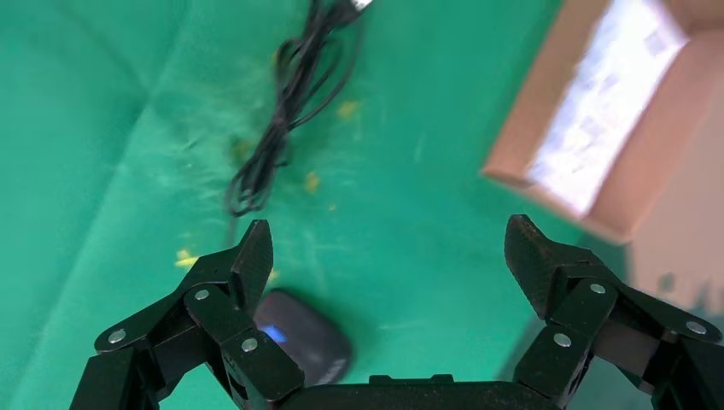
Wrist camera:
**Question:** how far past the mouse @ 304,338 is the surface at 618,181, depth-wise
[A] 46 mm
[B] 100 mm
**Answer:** [B] 100 mm

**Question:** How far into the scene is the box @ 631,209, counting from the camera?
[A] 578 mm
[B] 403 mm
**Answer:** [B] 403 mm

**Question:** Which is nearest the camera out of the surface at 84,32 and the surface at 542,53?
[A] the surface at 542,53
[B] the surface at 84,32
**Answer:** [B] the surface at 84,32

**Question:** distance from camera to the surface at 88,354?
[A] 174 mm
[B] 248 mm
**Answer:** [B] 248 mm

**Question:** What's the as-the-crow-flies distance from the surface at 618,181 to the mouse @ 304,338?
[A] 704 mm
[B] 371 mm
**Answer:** [B] 371 mm

